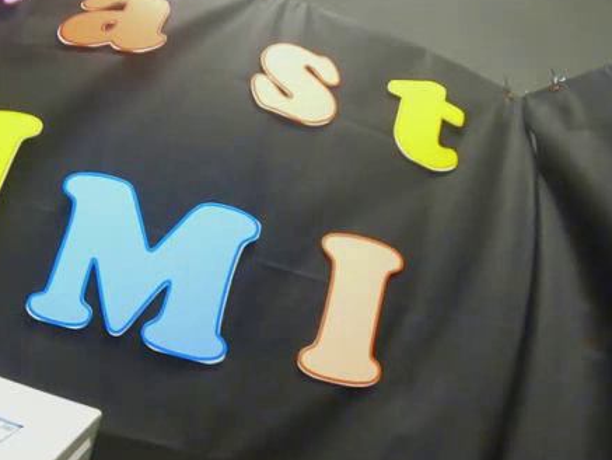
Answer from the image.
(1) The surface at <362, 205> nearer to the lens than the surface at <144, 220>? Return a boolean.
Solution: false
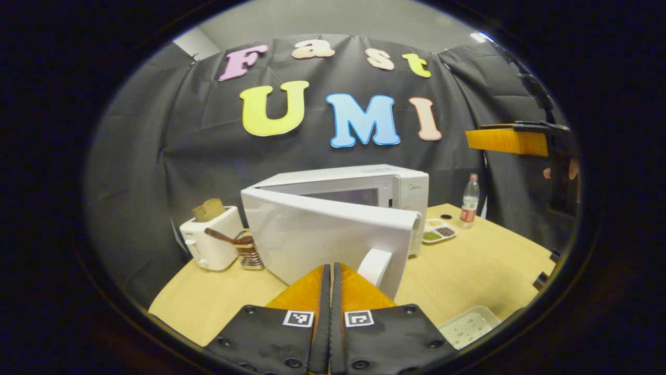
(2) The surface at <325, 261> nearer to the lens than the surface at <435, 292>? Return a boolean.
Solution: true
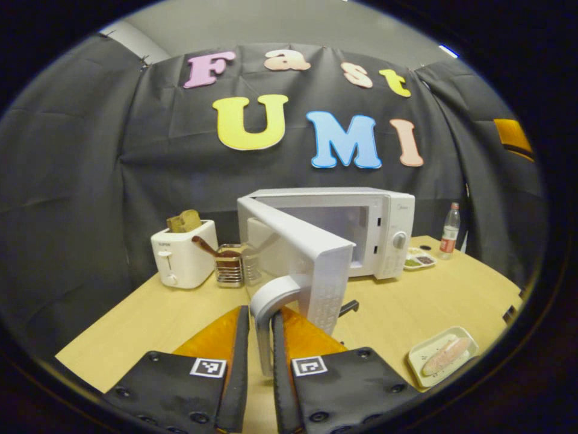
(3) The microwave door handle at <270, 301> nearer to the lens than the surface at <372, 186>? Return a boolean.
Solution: true
